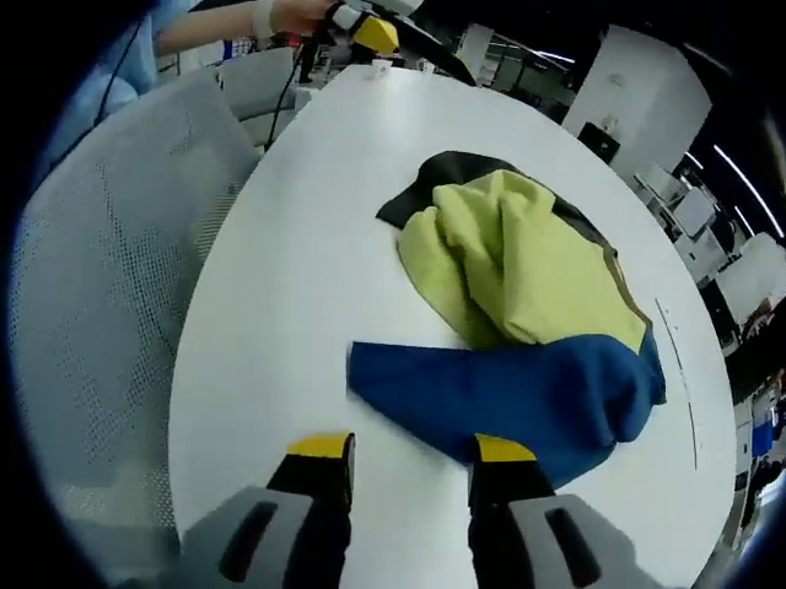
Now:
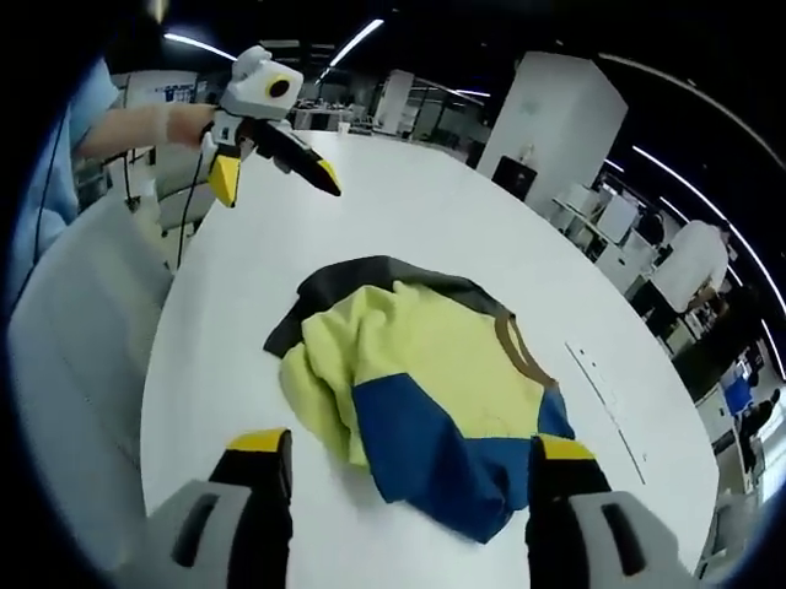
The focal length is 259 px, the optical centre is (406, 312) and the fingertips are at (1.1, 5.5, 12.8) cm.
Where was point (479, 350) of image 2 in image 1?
[592, 273]
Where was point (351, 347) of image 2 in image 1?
[491, 221]
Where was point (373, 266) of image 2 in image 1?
[500, 165]
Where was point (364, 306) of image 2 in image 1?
[502, 187]
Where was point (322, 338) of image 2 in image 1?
[457, 204]
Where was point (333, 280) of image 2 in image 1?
[460, 165]
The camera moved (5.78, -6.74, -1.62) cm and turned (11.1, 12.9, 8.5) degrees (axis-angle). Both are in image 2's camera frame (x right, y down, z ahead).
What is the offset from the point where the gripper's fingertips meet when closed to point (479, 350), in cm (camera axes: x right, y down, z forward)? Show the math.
Match in image 1: (592, 273)
Lens distortion: too large to triangulate
Depth ~ 28.9 cm
Right of the camera ~ 8.5 cm
Down from the camera ~ 4.3 cm
From the fingertips = (right, down, depth) - fingertips = (8.5, 4.3, 28.9) - (1.1, 5.5, 12.8) = (7.4, -1.2, 16.1) cm
Would closing now pinch that exact spot? no
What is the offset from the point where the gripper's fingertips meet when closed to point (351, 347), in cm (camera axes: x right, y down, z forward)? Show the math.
Match in image 1: (491, 221)
Lens distortion: too large to triangulate
Depth ~ 20.9 cm
Right of the camera = (x - centre x) * depth / focal length = (351 - 406) * 20.9 / 259 = -4.4 cm
Down from the camera = (y - centre y) * depth / focal length = (347 - 312) * 20.9 / 259 = 2.8 cm
From the fingertips = (right, down, depth) - fingertips = (-4.4, 2.8, 20.9) - (1.1, 5.5, 12.8) = (-5.5, -2.7, 8.1) cm
Would closing now pinch that exact spot? no
